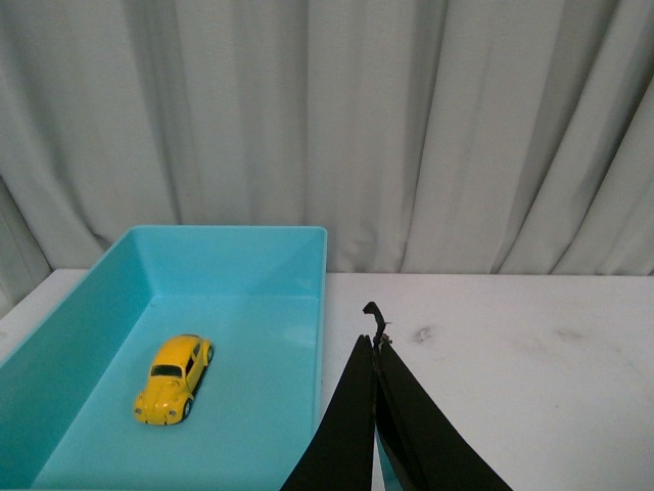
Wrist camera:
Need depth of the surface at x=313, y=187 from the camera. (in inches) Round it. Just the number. 20
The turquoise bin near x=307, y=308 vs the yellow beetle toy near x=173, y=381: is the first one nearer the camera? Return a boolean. false
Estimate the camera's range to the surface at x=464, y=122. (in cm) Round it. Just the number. 45
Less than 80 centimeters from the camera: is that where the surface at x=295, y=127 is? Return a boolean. true
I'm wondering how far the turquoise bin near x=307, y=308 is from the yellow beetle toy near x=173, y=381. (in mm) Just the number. 195
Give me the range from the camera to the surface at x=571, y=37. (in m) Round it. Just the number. 0.42
